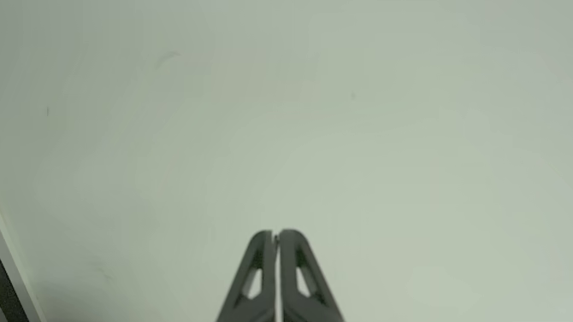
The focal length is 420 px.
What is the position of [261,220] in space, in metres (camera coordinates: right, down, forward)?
(-0.041, 0.095, 0.662)

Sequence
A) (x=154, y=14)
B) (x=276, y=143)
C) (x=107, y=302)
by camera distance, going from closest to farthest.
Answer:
1. (x=154, y=14)
2. (x=276, y=143)
3. (x=107, y=302)

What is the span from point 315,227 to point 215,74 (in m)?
0.28

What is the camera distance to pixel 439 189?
650 millimetres

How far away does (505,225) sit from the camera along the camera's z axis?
685mm

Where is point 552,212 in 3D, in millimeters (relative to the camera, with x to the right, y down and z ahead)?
(426, 82, 675)

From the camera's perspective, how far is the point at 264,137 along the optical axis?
60.0 centimetres

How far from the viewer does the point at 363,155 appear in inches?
24.37

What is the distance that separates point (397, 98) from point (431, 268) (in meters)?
0.32

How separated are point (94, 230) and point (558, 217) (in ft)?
2.48

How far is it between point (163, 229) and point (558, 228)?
64.7 centimetres

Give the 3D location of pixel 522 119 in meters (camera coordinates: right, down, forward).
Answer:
(0.329, -0.058, 0.603)

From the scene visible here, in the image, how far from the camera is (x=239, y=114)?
0.58 metres

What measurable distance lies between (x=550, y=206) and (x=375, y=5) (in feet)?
1.41

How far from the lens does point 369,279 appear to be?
728 millimetres

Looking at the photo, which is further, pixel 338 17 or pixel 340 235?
pixel 340 235

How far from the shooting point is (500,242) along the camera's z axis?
0.70 m

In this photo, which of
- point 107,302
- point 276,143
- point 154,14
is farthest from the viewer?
point 107,302

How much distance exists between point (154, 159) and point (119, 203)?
0.10m

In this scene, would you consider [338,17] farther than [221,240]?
No

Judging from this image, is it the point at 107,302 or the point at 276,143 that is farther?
the point at 107,302

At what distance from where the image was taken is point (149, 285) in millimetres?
720

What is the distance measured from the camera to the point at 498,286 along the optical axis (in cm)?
74.6
